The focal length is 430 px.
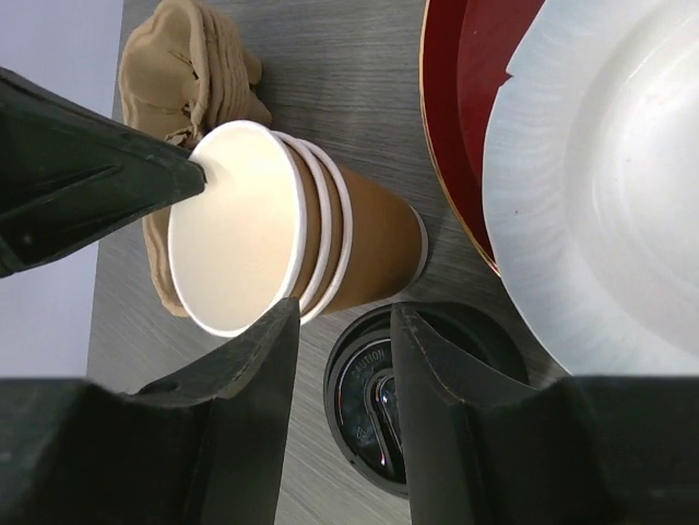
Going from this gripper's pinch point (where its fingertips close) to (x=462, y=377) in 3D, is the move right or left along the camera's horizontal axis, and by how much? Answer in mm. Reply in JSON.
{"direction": "right", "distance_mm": 24}

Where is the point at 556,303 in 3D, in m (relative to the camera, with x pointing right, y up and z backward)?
(0.082, -0.017, -0.171)

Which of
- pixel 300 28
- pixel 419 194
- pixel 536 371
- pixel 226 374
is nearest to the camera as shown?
pixel 226 374

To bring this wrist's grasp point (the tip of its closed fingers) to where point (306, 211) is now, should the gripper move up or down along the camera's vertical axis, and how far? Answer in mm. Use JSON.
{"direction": "up", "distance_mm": 36}

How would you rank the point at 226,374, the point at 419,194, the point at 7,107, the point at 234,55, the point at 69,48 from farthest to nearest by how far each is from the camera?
the point at 69,48, the point at 234,55, the point at 419,194, the point at 7,107, the point at 226,374

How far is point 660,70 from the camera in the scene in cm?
16.0

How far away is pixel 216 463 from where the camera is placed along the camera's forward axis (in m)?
0.060

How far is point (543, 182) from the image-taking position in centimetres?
17.4

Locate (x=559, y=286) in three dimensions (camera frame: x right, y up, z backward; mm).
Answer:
(84, -10, -171)

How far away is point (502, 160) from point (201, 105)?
0.598ft

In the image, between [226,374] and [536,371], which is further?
[536,371]

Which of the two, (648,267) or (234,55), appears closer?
(648,267)

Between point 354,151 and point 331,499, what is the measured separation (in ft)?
0.801

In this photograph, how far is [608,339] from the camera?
161 mm

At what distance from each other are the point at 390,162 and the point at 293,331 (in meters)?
0.163

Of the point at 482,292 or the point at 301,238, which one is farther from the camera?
the point at 482,292

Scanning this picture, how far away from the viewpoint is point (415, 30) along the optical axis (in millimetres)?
252

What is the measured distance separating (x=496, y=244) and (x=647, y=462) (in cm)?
15.9

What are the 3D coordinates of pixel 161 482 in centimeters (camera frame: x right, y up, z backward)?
(-2.2, -2.6, -5.0)

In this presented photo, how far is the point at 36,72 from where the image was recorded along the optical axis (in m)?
0.488

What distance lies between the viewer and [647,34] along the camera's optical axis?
15.6 centimetres

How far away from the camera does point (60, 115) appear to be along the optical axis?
15.5cm

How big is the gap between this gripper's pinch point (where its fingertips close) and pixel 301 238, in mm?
30

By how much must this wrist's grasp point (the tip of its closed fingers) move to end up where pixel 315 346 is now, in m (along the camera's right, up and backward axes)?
(-0.023, -0.043, -0.160)

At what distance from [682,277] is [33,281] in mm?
669

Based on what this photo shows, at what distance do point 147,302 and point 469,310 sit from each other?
1.198ft

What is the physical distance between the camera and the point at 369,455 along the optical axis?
19.0 centimetres
